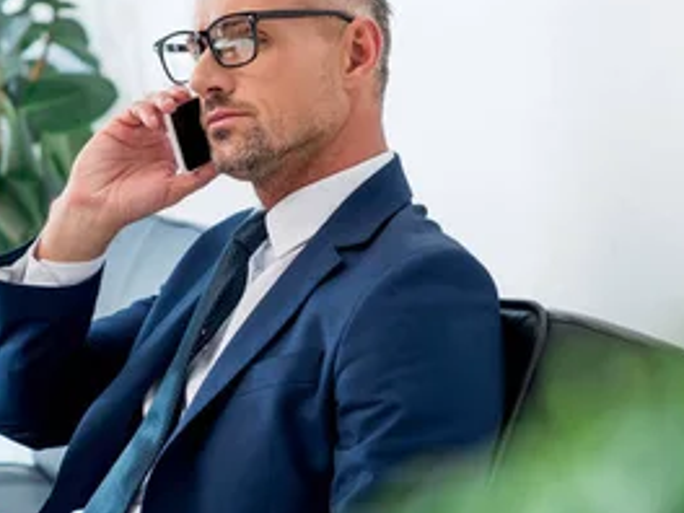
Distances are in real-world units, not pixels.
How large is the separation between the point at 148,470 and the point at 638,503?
5.59 ft

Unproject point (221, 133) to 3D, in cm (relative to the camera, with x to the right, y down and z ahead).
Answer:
(-12, -13, 201)

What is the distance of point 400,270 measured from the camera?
1.72 metres

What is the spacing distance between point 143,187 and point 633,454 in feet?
6.37

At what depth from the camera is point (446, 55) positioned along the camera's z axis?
2.78 meters

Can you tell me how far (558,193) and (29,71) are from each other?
200 centimetres

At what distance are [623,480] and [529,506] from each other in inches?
0.4

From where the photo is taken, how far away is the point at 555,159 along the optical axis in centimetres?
246

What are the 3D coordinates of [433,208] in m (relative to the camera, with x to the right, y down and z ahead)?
(0.14, -0.07, 2.86)

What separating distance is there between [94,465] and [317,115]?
1.40 ft

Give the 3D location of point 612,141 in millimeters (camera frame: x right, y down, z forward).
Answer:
(320, -136, 2301)

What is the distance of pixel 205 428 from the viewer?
179 centimetres

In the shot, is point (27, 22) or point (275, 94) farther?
point (27, 22)

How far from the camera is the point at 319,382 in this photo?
1.74 meters

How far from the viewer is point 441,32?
9.17 feet

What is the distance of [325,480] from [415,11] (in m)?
1.29

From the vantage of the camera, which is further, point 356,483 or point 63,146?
point 63,146

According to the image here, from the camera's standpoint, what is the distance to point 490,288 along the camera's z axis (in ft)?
5.81

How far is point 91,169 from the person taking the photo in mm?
2139

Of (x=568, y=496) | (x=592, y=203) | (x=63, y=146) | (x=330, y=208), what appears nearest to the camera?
(x=568, y=496)

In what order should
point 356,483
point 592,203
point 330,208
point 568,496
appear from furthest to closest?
point 592,203 → point 330,208 → point 356,483 → point 568,496

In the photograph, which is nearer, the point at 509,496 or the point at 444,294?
the point at 509,496

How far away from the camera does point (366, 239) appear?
1.84 metres
